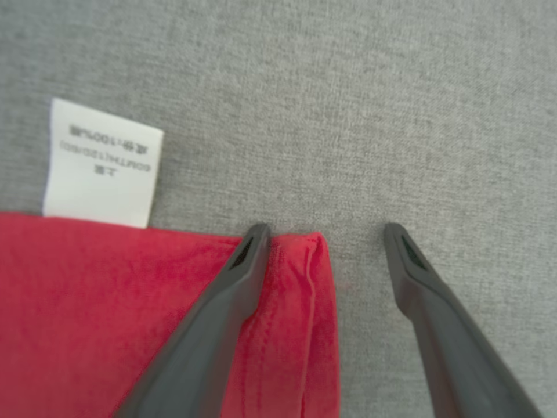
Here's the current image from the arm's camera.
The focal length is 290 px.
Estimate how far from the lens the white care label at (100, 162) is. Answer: Roughly 8.6 centimetres.
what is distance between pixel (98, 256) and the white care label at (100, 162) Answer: It's about 2.8 centimetres.
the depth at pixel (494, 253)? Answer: Around 10.3 centimetres.
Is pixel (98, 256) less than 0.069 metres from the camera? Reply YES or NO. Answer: NO
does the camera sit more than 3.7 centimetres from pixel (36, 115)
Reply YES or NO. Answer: YES
